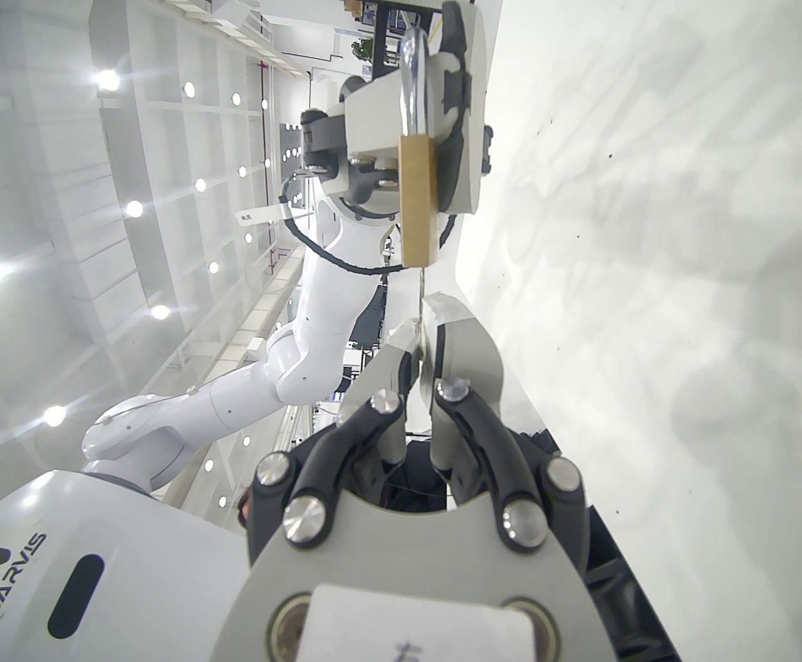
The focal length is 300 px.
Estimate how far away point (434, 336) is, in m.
0.10
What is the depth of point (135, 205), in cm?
327.2
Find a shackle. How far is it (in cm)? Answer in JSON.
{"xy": [411, 64], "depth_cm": 7.6}
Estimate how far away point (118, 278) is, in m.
3.20
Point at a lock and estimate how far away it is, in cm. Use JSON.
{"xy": [416, 202], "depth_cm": 8.7}
